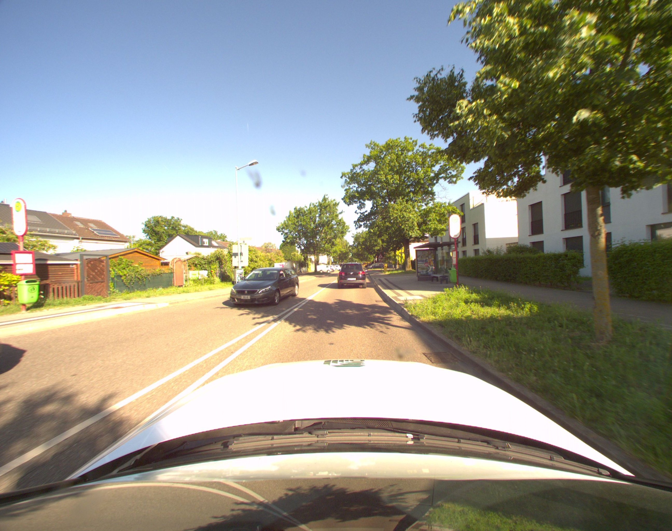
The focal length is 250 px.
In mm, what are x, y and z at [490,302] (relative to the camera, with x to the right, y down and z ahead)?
(4600, 1156, 7726)

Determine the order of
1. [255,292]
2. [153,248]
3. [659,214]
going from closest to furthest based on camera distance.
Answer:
[255,292]
[659,214]
[153,248]

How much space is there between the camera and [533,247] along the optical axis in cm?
1942

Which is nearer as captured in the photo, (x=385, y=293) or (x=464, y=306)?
(x=464, y=306)

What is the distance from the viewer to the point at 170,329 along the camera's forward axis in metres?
6.26

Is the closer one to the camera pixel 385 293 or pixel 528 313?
pixel 528 313

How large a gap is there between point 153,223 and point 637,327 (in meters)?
93.0

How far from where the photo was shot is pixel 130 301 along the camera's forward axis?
1021 centimetres

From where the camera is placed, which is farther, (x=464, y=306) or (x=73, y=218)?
(x=73, y=218)

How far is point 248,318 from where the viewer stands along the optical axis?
744cm

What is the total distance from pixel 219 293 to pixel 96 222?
32.3 metres

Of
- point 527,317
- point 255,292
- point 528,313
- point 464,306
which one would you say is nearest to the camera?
point 527,317

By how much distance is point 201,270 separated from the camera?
19.7 m

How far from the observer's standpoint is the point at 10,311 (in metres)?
3.57

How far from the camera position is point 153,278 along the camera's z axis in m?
14.7

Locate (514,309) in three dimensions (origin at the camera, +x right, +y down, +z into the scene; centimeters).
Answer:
(454, 119, 658)

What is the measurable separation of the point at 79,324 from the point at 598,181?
38.6ft

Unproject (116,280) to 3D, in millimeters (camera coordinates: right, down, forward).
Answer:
(-11186, 824, 12512)

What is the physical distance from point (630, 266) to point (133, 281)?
798 inches

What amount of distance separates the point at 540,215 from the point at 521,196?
18009 mm

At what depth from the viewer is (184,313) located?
27.4 feet

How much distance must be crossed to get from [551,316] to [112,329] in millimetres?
10486

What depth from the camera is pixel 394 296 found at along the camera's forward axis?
10.5 metres
